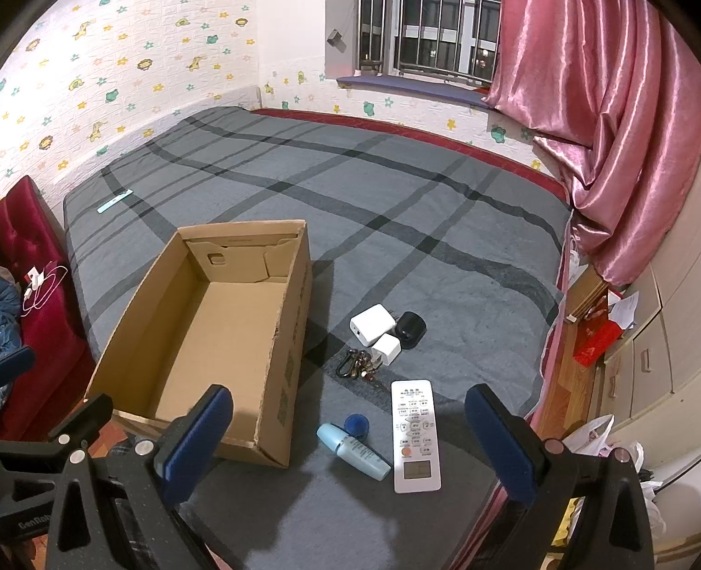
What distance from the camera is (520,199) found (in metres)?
0.67

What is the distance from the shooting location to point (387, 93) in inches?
47.87

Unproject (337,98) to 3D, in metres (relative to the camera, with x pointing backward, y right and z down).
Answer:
(-1.406, -0.075, -1.099)

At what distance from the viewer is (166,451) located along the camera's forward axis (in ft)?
0.20

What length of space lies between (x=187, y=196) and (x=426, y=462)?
0.87 metres

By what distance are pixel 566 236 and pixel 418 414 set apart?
71.4cm

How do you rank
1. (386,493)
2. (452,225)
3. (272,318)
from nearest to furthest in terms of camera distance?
(386,493) < (272,318) < (452,225)

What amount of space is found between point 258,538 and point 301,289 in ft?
1.00

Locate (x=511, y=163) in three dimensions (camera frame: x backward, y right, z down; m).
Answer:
(-1.002, 0.690, -0.540)

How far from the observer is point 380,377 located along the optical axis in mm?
339

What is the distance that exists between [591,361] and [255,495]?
1.38 meters

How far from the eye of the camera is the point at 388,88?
1.20 metres

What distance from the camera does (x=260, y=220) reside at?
597 millimetres

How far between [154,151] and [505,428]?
65.31 inches

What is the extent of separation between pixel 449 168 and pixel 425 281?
503mm

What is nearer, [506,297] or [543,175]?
[506,297]

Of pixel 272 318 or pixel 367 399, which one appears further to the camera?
pixel 272 318

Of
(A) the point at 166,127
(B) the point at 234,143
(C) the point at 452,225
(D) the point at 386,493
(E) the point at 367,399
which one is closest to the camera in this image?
(D) the point at 386,493

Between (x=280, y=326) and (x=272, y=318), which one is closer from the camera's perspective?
(x=280, y=326)

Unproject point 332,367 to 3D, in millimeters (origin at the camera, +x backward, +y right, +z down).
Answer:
(-347, -23, 104)

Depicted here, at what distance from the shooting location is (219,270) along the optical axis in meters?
0.44

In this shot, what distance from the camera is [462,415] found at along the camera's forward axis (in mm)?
284

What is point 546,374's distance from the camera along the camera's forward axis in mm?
364
